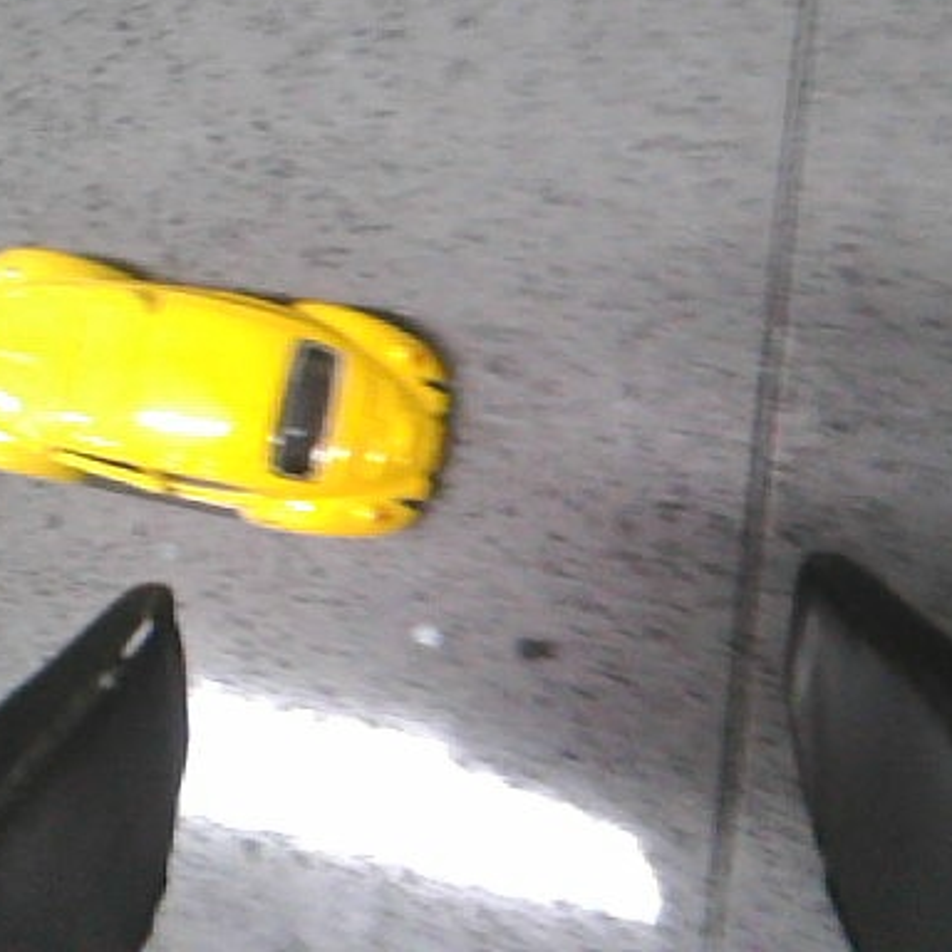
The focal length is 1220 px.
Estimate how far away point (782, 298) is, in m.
0.255
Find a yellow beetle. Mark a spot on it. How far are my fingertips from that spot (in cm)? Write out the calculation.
Where the fingertips would meet: at (507, 663), depth ≈ 11.7 cm
Yellow beetle: at (293, 417), depth ≈ 23.3 cm
Ahead = object depth - fingertip depth = 23.3 - 11.7 = 11.6 cm
Right of the fingertips ≈ -3.8 cm
Down from the fingertips ≈ -1.5 cm
Total distance = √(ahead² + right² + down²) = √(11.6² + (-3.8)² + (-1.5)²) = 12.3 cm
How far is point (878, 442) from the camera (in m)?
0.245
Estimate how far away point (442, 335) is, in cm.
26.6
